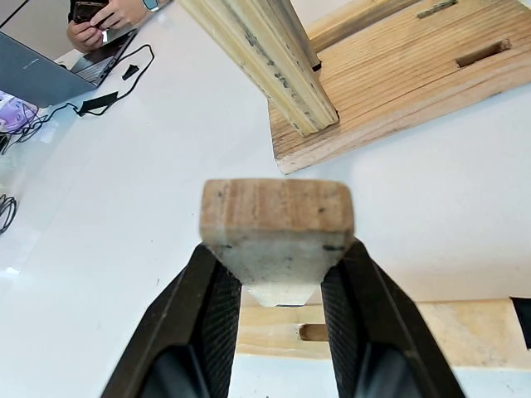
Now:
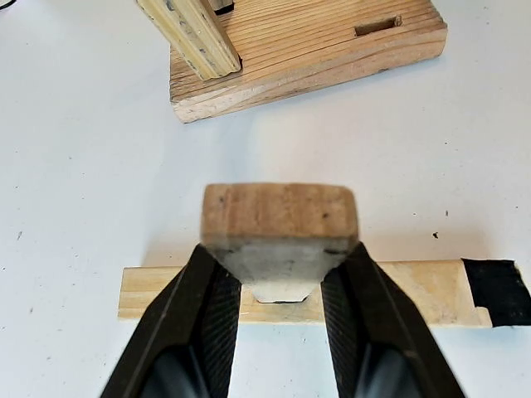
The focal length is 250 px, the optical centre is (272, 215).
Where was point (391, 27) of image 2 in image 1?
[498, 52]
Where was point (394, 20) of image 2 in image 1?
[500, 44]
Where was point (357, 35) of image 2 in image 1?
[460, 66]
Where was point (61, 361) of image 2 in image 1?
out of view
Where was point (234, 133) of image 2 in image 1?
[334, 178]
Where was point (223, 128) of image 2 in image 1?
[323, 175]
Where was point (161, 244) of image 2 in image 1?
hidden
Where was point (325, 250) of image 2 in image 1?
on the gripper
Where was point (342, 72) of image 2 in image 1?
[447, 104]
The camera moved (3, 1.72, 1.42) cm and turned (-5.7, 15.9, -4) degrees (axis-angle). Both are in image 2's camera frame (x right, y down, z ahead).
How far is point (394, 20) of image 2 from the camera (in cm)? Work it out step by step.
Match in image 1: (500, 44)
Lens distortion: too large to triangulate
Depth ≈ 20.6 cm
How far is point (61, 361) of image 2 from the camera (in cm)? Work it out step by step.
Match in image 1: out of view, so can't triangulate
Depth ≈ 17.3 cm
